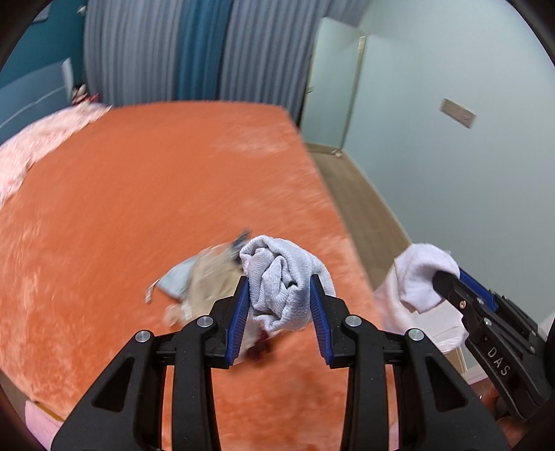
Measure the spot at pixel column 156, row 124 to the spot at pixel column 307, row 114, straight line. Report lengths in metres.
1.486 metres
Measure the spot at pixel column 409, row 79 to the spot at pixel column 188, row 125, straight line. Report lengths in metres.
1.476 metres
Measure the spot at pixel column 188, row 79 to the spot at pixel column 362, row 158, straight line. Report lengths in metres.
1.739 metres
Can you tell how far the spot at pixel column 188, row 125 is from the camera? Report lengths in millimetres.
887 millimetres
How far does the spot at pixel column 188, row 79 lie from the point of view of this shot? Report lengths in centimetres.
146.6 centimetres
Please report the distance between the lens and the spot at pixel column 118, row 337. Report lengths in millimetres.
235 millimetres
